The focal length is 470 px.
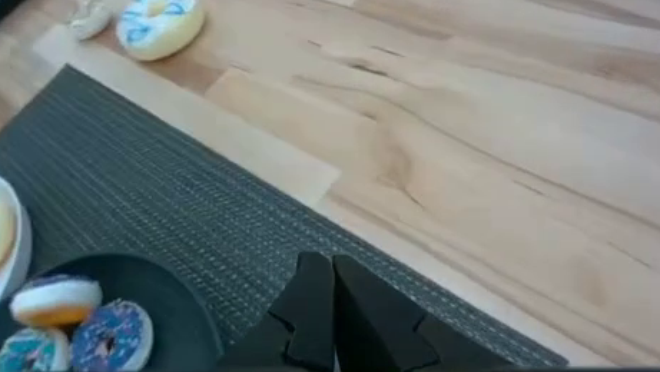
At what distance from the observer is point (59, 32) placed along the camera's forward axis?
0.492 m

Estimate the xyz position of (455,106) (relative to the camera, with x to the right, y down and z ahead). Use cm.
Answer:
(7.9, -5.1, 30.6)

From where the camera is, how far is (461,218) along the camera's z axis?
0.266 m

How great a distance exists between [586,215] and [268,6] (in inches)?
11.94

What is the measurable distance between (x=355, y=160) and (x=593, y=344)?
0.520 ft

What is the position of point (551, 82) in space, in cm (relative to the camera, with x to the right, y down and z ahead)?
(13.5, -6.3, 29.8)

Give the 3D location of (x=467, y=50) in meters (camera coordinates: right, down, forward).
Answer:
(0.093, -0.092, 0.328)

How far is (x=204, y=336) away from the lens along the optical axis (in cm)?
24.6

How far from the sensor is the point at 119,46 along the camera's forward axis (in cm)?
44.4

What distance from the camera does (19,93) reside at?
1.474 feet

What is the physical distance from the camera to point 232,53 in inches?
15.41

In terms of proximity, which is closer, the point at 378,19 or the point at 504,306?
the point at 504,306

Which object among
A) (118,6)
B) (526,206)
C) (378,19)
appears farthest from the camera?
(118,6)

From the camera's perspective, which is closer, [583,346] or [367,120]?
[583,346]

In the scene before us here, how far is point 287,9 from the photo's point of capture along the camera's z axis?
15.91 inches

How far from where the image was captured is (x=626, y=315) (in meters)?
0.223

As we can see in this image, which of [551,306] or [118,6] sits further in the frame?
[118,6]

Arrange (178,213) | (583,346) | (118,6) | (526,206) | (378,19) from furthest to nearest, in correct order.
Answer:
1. (118,6)
2. (378,19)
3. (178,213)
4. (526,206)
5. (583,346)

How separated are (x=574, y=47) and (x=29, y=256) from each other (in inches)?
15.66

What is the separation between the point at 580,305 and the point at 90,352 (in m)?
0.256

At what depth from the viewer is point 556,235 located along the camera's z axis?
0.815 ft

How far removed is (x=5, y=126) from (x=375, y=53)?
0.361m

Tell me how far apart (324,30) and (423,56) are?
0.287ft
